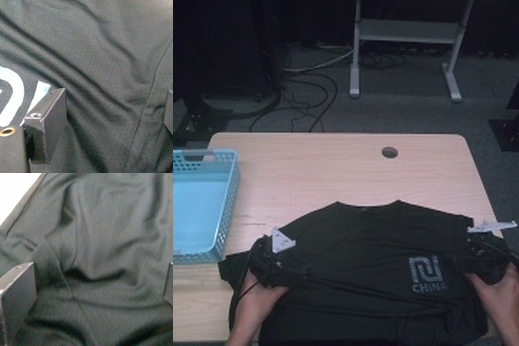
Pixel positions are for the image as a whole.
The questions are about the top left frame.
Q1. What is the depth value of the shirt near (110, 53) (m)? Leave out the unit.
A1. 0.134

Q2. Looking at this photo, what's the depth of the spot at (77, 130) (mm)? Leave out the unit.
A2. 112

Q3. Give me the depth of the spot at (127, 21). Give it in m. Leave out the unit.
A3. 0.149

